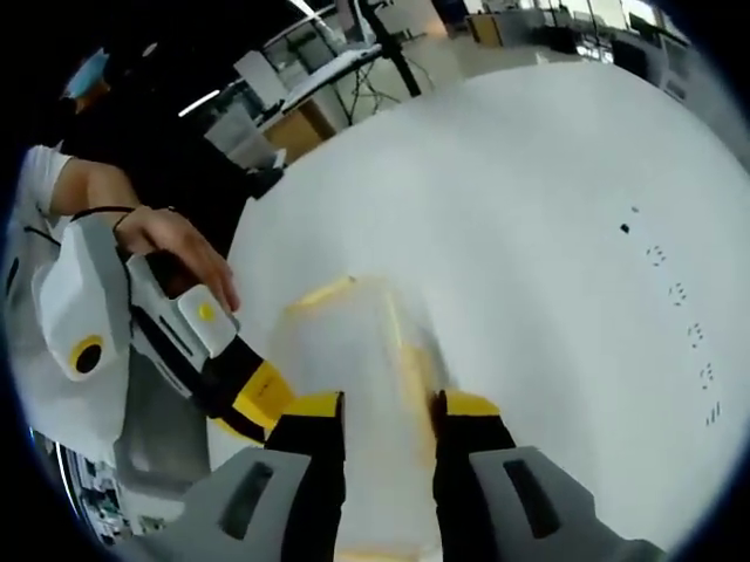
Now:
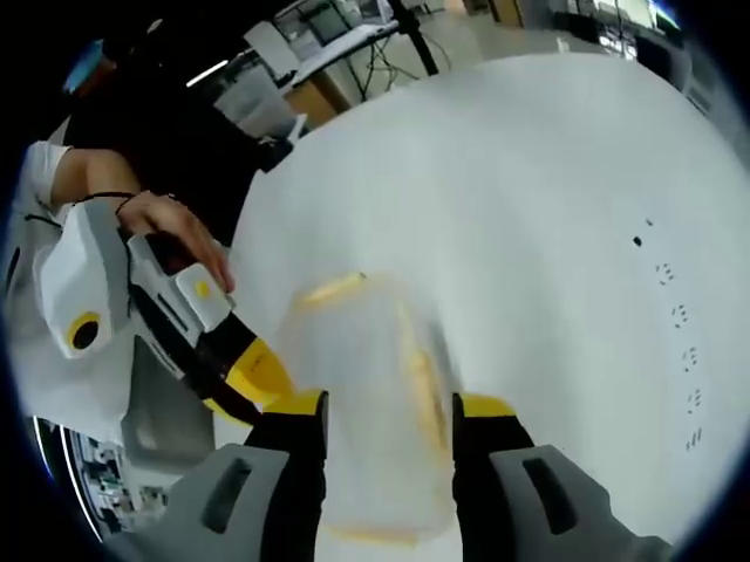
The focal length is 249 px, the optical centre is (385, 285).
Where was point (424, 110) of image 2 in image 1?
[410, 128]
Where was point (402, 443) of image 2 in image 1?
[398, 445]
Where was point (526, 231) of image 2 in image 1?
[510, 227]
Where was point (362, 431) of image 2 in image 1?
[356, 436]
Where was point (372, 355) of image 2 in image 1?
[364, 357]
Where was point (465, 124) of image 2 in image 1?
[449, 138]
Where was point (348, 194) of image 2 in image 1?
[339, 209]
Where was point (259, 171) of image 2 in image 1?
[250, 198]
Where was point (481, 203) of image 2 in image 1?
[465, 206]
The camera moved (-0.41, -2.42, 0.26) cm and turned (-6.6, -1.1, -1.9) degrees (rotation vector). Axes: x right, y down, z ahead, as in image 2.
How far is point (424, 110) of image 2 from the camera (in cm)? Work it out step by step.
Match in image 1: (410, 128)
Lens distortion: too large to triangulate
Depth by eye ≈ 33.4 cm
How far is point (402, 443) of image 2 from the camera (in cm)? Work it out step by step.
Match in image 1: (398, 445)
Lens distortion: too large to triangulate
Depth by eye ≈ 17.3 cm
